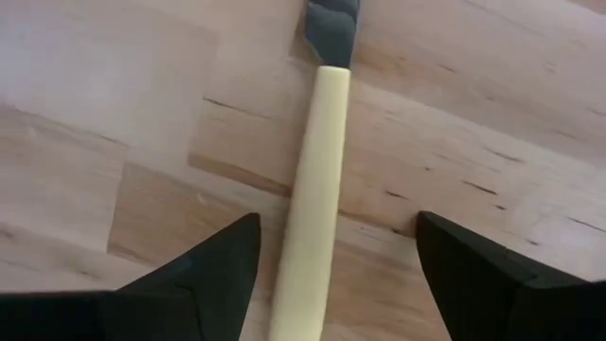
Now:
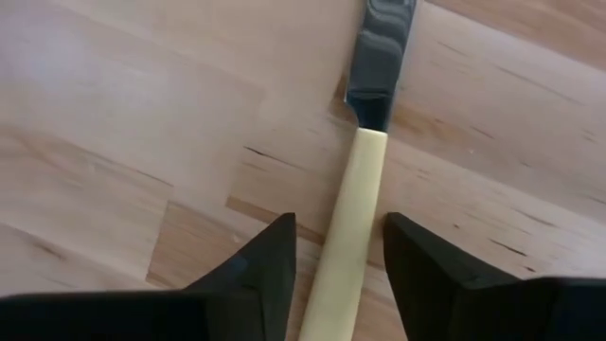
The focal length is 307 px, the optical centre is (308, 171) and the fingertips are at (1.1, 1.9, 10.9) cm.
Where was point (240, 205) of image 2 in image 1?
[204, 162]
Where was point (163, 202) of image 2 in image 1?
[119, 164]
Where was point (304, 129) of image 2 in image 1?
[266, 75]
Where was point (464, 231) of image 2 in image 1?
[435, 174]
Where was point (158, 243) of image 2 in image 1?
[117, 211]
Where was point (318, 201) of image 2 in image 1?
[284, 151]
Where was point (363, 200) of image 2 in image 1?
[328, 145]
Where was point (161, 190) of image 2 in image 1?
[116, 152]
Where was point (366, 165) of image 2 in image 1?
[330, 106]
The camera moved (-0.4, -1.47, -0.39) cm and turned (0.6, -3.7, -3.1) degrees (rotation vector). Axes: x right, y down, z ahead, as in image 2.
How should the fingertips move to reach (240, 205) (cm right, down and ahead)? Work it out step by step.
Match in image 1: (204, 162)
Lens distortion: small
Without the rotation = (204, 162) rotated by (-0.6, 3.7, 3.1) degrees = (226, 160)
Disparity in y = 160 - 205 = -45 px
Pixels from centre = 160 - 171 = -11 px
Depth = (focal length · move down - pixels from centre · move ahead) / disparity = (307 · (-1.47) - (-11) · (-0.39)) / (-45) = (-451.29 - 4.29) / (-45) = -455.58 / (-45) = 10.1 cm
Right of the camera = (x - centre x) · depth / focal length = (240 - 308) · 10.1 / 307 = -2.2 cm
Down from the camera = (y - centre y) · depth / focal length = (205 - 171) · 10.1 / 307 = 1.1 cm
Offset = (right, down, depth) - fingertips = (-2.2, 1.1, 10.1) - (1.1, 1.9, 10.9) = (-3.3, -0.8, -0.8) cm
Between the fingers? maybe
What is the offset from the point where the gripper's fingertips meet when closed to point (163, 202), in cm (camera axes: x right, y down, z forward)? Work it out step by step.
Match in image 1: (119, 164)
Lens distortion: small
Without the rotation = (119, 164) rotated by (-0.6, 3.7, 3.1) degrees = (146, 158)
Disparity in y = 158 - 202 = -44 px
Pixels from centre = 158 - 171 = -13 px
Depth = (focal length · move down - pixels from centre · move ahead) / disparity = (307 · (-1.47) - (-13) · (-0.39)) / (-44) = (-451.29 - 5.07) / (-44) = -456.36 / (-44) = 10.4 cm
Right of the camera = (x - centre x) · depth / focal length = (163 - 308) · 10.4 / 307 = -4.9 cm
Down from the camera = (y - centre y) · depth / focal length = (202 - 171) · 10.4 / 307 = 1.1 cm
Offset = (right, down, depth) - fingertips = (-4.9, 1.1, 10.4) - (1.1, 1.9, 10.9) = (-6.0, -0.8, -0.5) cm
Between the fingers? no
